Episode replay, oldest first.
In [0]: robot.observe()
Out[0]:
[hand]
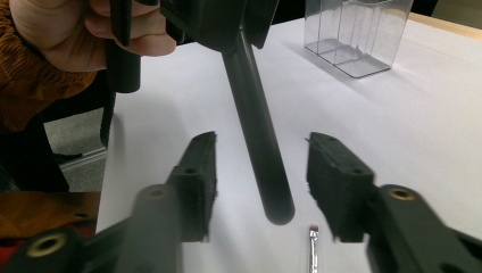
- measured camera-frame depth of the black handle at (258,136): 92mm
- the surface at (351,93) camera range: 282mm
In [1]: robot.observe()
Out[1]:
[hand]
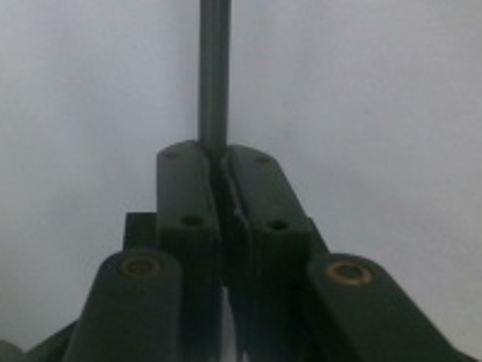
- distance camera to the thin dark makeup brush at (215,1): 84mm
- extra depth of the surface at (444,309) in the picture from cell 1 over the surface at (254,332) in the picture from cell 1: 44mm
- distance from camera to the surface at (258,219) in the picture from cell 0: 180mm
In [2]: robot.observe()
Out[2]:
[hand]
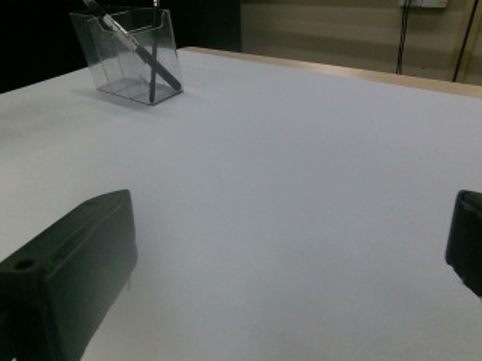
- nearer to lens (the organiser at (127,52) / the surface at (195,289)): the surface at (195,289)
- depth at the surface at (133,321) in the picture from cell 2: 177mm
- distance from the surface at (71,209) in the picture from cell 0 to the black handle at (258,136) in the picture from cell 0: 322mm
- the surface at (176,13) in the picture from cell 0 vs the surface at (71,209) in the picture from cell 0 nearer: the surface at (176,13) in the picture from cell 0
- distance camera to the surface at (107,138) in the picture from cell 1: 122mm
